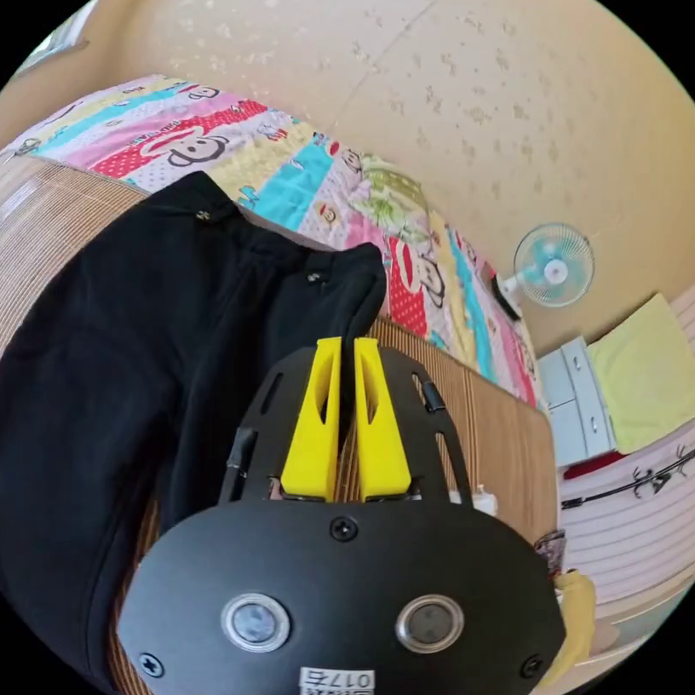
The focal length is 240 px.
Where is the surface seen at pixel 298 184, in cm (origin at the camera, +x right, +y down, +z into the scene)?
(-12.7, -42.4, 53.3)

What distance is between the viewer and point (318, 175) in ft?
1.971

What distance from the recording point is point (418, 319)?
52.8 cm

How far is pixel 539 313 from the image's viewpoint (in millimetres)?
1178

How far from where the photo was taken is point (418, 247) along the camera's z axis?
68.5 centimetres

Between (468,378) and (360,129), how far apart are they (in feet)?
3.428

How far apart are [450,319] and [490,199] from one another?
78.5cm

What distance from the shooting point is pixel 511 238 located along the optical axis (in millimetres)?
1005

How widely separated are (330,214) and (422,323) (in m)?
0.354

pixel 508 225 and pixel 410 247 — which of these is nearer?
pixel 410 247

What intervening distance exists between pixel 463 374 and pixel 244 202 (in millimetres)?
611

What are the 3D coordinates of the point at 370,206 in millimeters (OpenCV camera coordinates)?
(73, -431, 659)

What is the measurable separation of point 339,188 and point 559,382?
165.5 centimetres

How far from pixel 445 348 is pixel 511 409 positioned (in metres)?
0.304

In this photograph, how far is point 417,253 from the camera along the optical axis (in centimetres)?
67.3

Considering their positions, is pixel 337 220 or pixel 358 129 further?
pixel 358 129

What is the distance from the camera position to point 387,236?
2.122ft

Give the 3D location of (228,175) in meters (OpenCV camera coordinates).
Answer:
(-0.266, -0.386, 0.415)

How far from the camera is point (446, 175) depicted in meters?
0.858

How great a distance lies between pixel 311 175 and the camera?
0.582 meters

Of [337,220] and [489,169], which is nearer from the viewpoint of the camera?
[337,220]
